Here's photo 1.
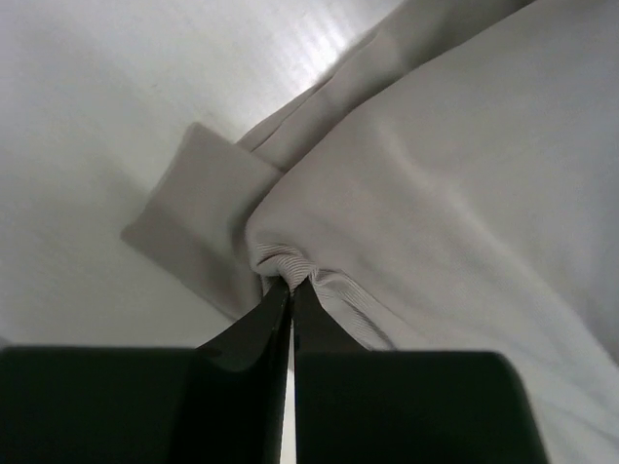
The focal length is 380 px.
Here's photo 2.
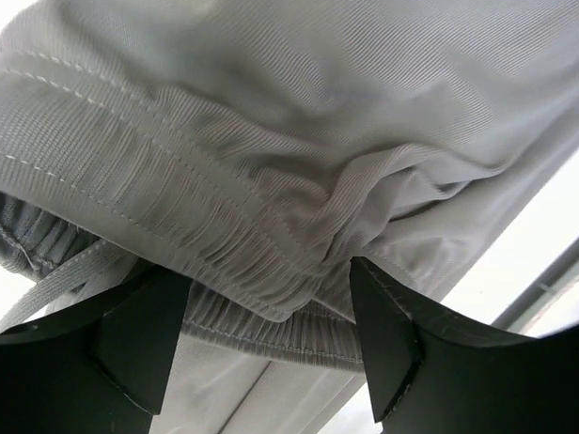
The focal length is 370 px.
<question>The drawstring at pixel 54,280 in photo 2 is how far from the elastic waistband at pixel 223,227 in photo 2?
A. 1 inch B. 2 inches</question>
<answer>B. 2 inches</answer>
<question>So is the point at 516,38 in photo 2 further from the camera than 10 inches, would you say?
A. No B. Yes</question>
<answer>A. No</answer>
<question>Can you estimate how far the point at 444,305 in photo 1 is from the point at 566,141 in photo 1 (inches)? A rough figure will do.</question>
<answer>4 inches</answer>
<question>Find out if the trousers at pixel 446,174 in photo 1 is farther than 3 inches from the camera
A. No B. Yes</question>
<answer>B. Yes</answer>
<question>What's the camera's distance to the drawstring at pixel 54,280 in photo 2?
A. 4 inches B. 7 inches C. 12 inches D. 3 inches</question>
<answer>A. 4 inches</answer>
